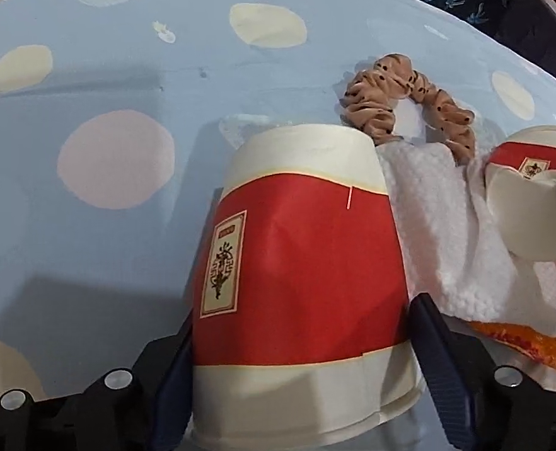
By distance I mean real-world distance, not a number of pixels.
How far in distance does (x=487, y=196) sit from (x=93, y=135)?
0.541 ft

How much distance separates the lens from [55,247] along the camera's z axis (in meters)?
0.12

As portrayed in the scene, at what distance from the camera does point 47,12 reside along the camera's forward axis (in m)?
0.17

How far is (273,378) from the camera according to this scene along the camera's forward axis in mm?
87

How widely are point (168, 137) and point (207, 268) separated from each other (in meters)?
0.07

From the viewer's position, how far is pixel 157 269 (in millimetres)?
132

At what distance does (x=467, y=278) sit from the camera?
12.4 cm

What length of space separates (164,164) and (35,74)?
8.5 centimetres

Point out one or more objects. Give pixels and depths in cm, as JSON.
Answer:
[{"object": "narrow cup", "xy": [543, 194], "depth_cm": 12.6}, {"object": "pink scrunchie", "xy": [405, 101], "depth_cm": 19.6}, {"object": "wide cup", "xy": [302, 269], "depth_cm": 9.4}, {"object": "light blue spotted tablecloth", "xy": [89, 106], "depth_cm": 15.0}]

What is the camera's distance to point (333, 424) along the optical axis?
0.09 metres

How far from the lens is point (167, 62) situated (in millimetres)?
170

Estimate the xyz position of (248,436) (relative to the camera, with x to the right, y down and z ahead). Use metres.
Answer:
(-0.008, 0.052, 0.085)

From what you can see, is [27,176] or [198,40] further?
[198,40]

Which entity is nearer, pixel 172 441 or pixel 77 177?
pixel 172 441

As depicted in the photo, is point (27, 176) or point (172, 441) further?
point (27, 176)

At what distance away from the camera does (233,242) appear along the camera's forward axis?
0.324ft

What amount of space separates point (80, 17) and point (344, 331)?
0.20m

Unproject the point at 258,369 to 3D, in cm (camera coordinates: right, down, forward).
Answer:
(-0.5, 3.4, 8.8)
